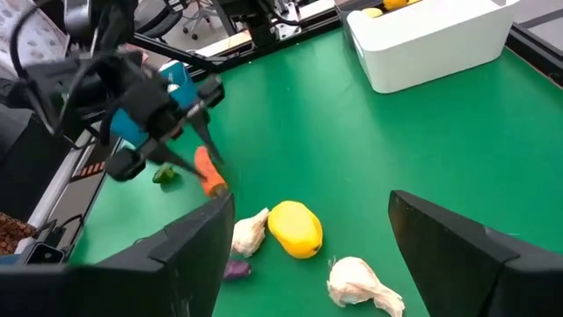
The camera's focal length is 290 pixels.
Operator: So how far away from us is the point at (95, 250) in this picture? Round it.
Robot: approx. 44cm
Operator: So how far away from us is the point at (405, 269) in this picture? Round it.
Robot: approx. 27cm
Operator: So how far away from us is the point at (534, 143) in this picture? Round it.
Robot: approx. 31cm
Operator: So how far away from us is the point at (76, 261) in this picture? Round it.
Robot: approx. 44cm
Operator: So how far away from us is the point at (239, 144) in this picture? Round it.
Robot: approx. 48cm
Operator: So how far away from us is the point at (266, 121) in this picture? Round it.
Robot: approx. 50cm
